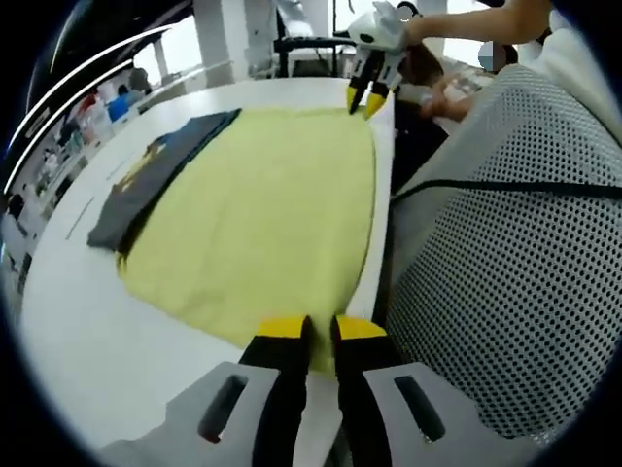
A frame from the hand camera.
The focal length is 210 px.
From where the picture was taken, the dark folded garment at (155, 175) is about 8.8 in away.
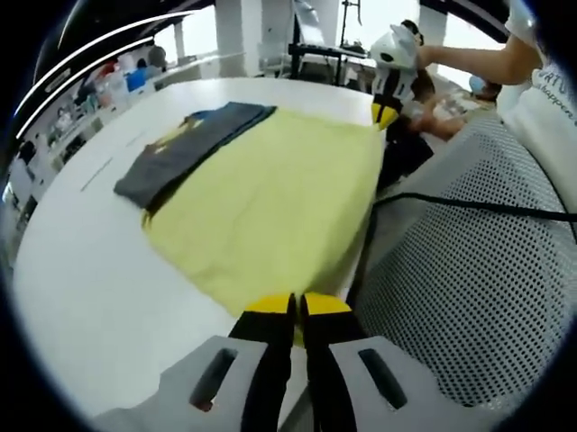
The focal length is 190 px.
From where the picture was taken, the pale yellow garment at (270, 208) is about 7.8 in away.
